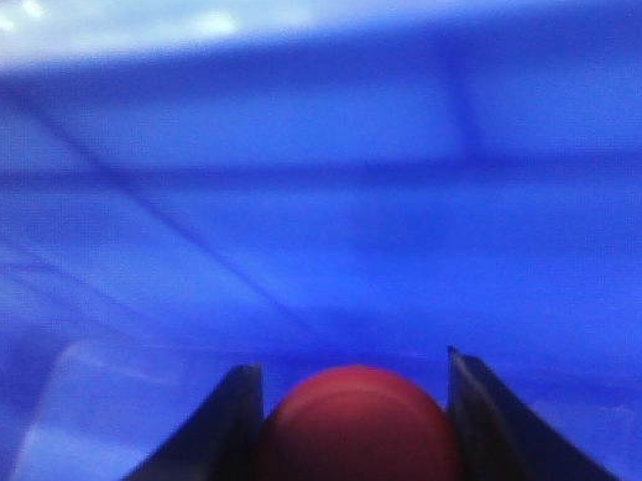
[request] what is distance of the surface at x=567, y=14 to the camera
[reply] 7.2cm.
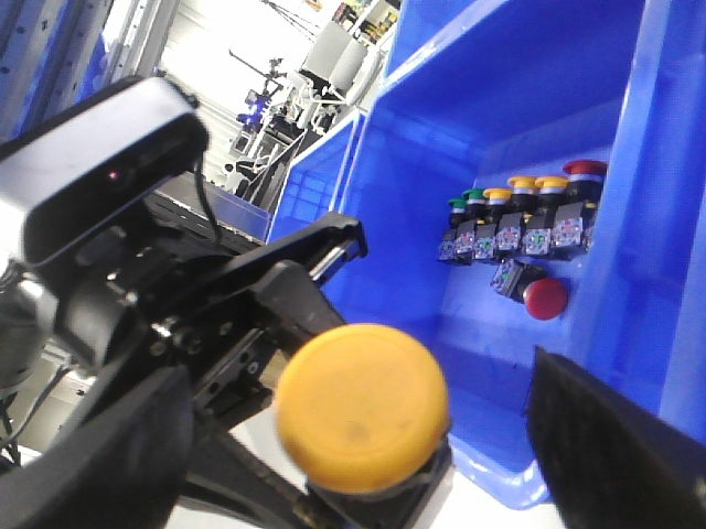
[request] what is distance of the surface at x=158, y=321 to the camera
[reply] 19.0cm.
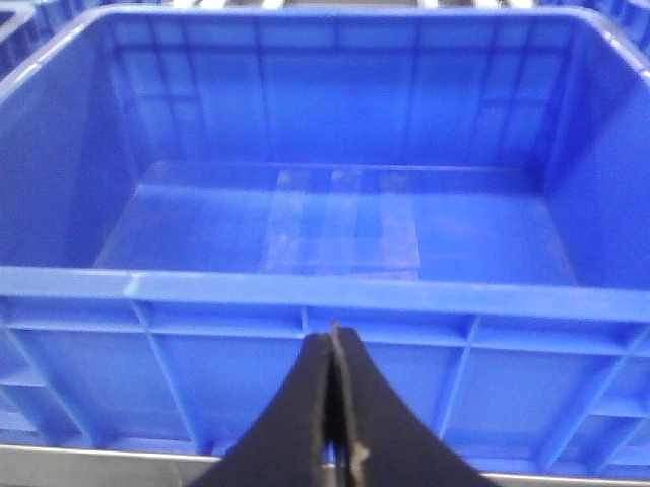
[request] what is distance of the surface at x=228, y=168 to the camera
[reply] 53.0cm.
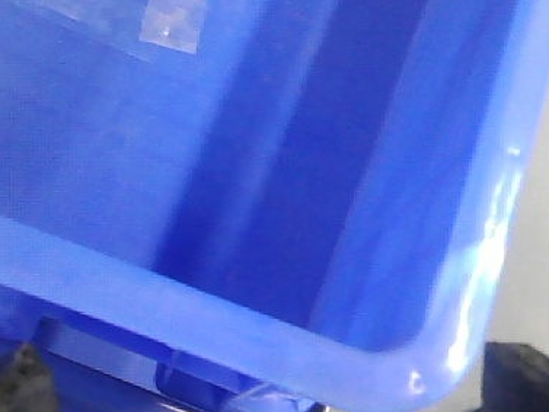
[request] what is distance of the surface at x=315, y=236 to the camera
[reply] 35.6cm.
